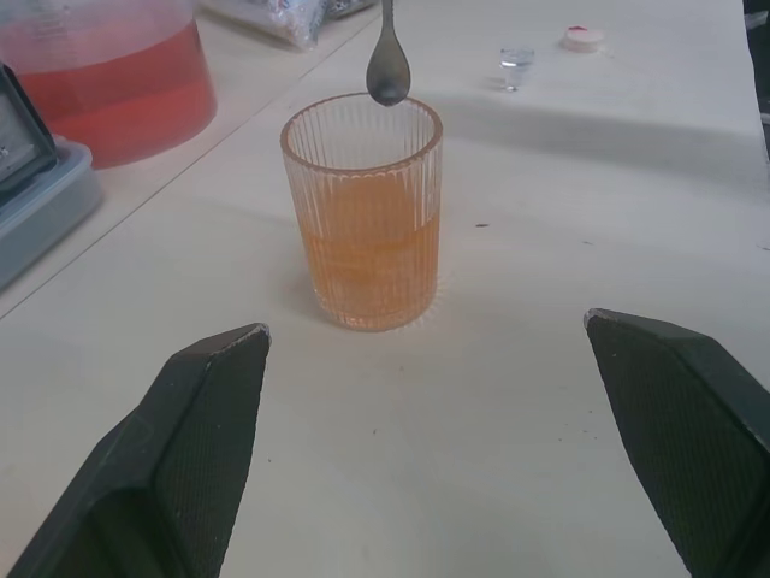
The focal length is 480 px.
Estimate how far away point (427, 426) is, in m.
0.20
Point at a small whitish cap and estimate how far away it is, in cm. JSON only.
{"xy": [579, 39], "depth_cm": 46.0}
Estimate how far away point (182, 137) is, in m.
0.38
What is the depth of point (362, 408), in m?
0.21
